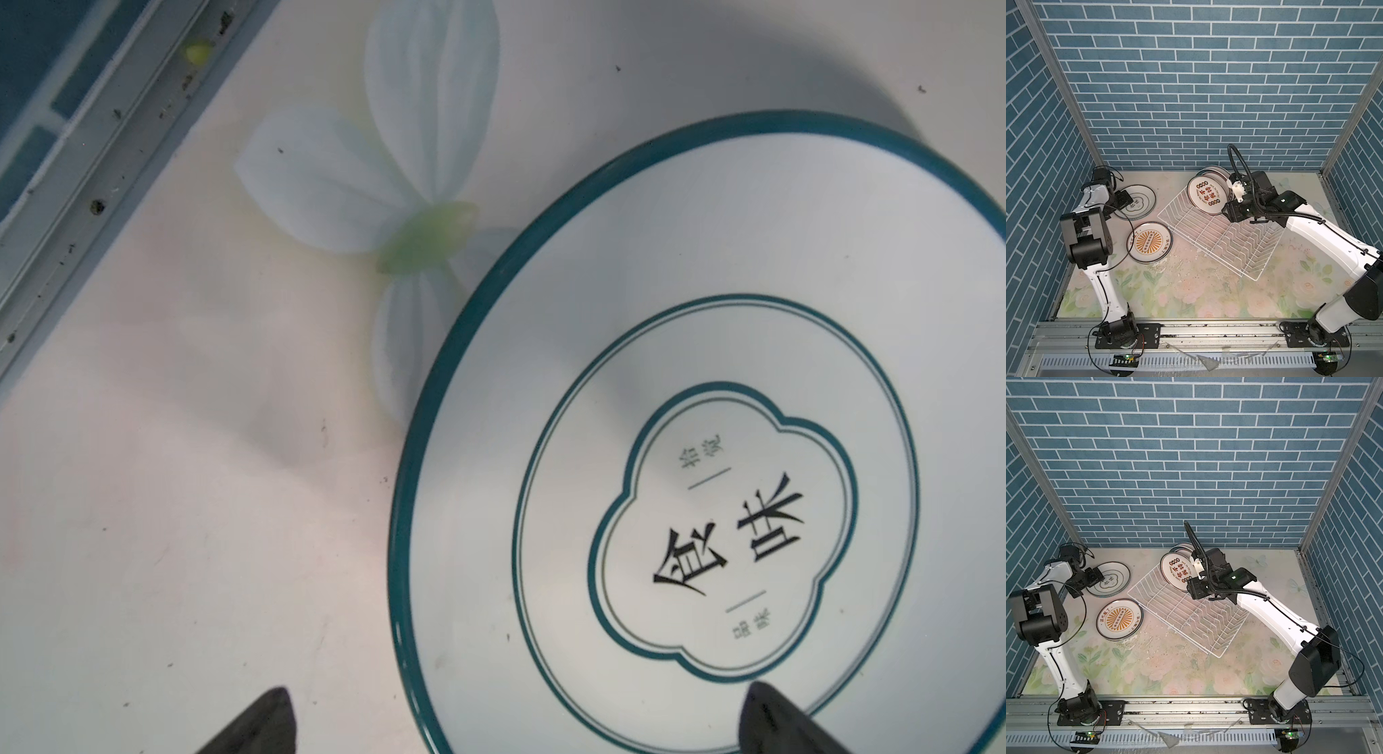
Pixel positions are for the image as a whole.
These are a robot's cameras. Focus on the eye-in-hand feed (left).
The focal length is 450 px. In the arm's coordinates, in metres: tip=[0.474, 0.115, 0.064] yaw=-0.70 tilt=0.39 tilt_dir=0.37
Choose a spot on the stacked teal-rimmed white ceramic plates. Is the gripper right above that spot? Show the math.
Stacked teal-rimmed white ceramic plates: pixel (760, 335)
Spot straight below the gripper: (492, 640)
Gap right in the image ≈ 0.077 m
Gap up in the image ≈ 0.074 m
Image right, in the arm's axes = (cos(yaw), sin(yaw)) = (cos(-0.70), sin(-0.70)) = (0.765, -0.644)
Image up, in the arm's axes = (-sin(yaw), cos(yaw)) = (0.644, 0.765)
Move = gap right · image right + gap up · image up = 0.077 · (0.765, -0.644) + 0.074 · (0.644, 0.765) = (0.107, 0.007) m
Goal = tip + move = (0.474, 0.115) + (0.107, 0.007) = (0.581, 0.122) m
Distance to move = √(0.107² + 0.007²) = 0.107 m
Lined up (within 0.02 m)? 0.107 ≥ 0.02, so no
